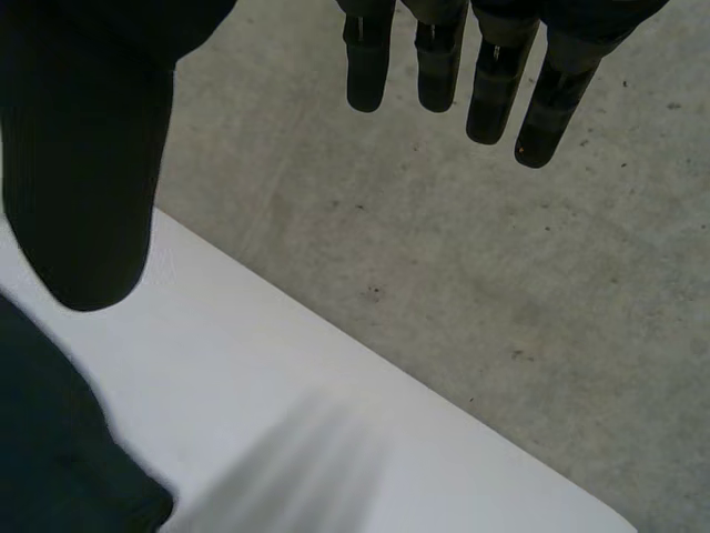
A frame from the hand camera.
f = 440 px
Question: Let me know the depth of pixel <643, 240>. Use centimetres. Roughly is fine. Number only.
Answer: 51

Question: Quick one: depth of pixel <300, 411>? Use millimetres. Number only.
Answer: 405

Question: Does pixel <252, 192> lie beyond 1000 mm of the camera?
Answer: No.

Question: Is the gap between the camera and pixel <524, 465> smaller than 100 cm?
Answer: Yes.

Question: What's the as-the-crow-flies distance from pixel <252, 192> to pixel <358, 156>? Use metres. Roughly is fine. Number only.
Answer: 0.17

